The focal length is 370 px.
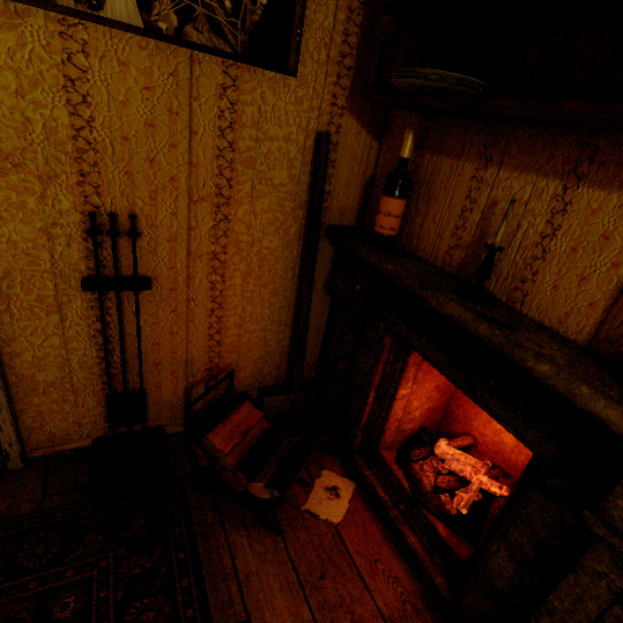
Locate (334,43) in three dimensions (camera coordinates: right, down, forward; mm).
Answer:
(94, -1067, 1515)

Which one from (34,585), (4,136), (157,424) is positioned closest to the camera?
(4,136)

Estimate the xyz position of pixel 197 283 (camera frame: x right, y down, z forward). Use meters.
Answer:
(-0.53, -0.13, 1.74)

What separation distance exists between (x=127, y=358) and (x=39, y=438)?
0.56 m

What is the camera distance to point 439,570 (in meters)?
1.53

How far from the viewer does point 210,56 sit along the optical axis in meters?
1.37

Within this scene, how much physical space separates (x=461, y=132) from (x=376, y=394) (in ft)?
4.03

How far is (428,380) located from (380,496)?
63cm

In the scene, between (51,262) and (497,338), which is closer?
(497,338)

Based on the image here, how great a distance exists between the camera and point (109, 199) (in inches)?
56.6

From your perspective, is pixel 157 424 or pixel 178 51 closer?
pixel 178 51

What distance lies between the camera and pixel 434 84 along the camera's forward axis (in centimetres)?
113

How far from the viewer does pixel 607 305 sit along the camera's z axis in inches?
38.3

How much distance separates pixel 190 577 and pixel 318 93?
2023 mm

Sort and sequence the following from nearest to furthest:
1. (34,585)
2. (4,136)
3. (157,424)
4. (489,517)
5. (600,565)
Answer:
(600,565)
(4,136)
(34,585)
(489,517)
(157,424)

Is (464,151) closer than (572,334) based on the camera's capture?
No

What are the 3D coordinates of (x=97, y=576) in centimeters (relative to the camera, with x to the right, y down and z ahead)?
(-81, 100, 138)

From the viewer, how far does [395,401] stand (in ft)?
6.16

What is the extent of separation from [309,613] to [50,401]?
4.71 feet

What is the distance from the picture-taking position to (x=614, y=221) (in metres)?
0.96

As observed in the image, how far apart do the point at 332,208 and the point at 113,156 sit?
95 centimetres

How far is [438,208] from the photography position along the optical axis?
58.7 inches

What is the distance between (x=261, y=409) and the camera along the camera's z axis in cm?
228
